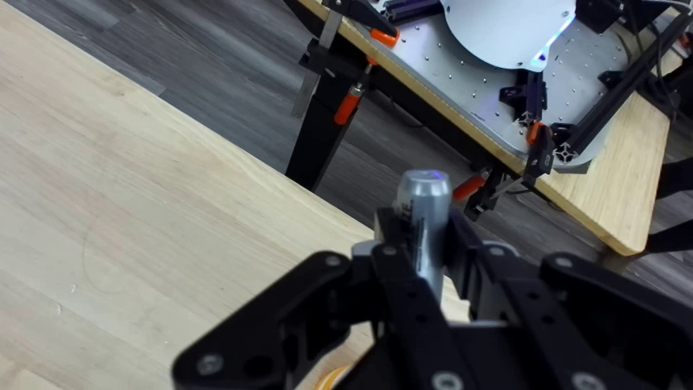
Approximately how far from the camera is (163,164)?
0.364 meters

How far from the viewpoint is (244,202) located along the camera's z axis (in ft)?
1.221

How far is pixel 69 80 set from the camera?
371mm

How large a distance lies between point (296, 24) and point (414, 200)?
178.8cm

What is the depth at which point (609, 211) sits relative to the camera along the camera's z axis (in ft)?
1.744

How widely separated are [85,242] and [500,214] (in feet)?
5.040

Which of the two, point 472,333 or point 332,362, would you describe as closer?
point 472,333

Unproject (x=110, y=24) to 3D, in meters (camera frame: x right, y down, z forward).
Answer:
(-0.876, -0.633, 1.461)

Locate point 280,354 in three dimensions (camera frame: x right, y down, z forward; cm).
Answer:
(-1.5, 3.4, 8.6)

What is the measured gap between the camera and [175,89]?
142.6cm

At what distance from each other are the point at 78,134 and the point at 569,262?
392 millimetres

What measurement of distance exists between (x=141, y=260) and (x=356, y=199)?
45.39 inches

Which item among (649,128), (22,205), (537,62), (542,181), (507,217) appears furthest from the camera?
(507,217)

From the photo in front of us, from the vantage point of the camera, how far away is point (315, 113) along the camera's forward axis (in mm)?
712

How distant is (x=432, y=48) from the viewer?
1.781 feet

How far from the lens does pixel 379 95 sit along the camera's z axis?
171.2 cm

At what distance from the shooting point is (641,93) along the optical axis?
0.688 m

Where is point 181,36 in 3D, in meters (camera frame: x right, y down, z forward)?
(-0.647, -0.618, 1.531)

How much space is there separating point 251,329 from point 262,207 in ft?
0.955

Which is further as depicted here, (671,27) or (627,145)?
(671,27)

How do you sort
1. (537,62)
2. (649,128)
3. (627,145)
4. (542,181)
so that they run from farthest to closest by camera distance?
(649,128) → (627,145) → (537,62) → (542,181)

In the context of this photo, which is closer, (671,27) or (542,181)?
(542,181)

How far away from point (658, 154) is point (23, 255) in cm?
80.7
